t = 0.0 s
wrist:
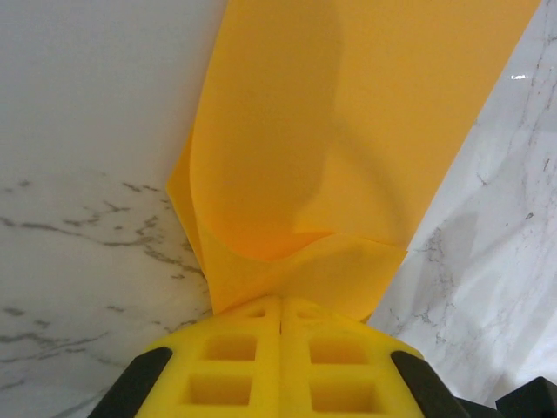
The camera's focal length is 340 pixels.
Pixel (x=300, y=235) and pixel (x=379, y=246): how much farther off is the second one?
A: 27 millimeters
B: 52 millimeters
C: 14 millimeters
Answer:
A: 27 millimeters
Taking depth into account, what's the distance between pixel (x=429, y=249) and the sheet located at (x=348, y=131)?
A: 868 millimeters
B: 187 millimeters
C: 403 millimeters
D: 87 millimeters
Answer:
D: 87 millimeters
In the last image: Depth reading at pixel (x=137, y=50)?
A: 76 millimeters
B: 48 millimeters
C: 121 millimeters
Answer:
B: 48 millimeters
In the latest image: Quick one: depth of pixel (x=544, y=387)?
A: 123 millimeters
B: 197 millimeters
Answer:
A: 123 millimeters
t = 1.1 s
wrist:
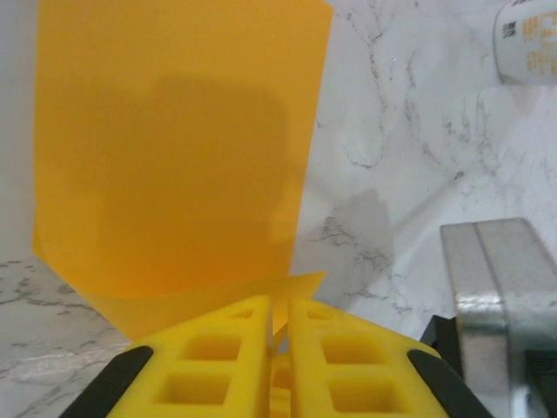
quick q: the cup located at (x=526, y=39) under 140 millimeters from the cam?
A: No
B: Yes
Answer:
A: No
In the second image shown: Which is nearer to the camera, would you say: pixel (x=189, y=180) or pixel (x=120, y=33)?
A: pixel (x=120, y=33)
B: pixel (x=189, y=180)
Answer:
A: pixel (x=120, y=33)
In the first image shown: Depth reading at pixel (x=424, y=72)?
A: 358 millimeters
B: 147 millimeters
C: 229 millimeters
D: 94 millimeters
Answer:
D: 94 millimeters
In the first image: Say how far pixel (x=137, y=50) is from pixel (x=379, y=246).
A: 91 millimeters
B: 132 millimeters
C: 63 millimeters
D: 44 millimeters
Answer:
A: 91 millimeters
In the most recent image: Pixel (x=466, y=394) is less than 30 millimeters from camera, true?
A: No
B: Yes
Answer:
A: No
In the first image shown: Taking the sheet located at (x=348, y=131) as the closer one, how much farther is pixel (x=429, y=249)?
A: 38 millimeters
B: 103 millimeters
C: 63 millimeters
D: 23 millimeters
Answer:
C: 63 millimeters
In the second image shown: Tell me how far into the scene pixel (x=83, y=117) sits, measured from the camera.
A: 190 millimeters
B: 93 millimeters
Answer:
B: 93 millimeters
